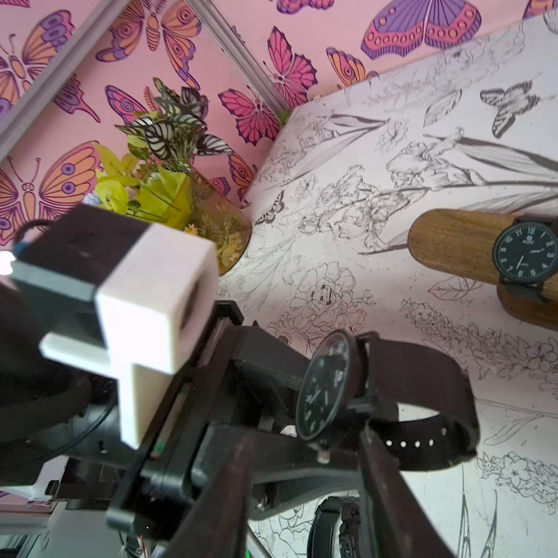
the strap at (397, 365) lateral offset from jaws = 3.1cm right.
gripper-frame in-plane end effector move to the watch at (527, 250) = 15.0cm right, 0.6cm up.
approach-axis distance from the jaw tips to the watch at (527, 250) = 13.5cm.
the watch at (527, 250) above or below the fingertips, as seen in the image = Above.
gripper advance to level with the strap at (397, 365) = 2.0cm.
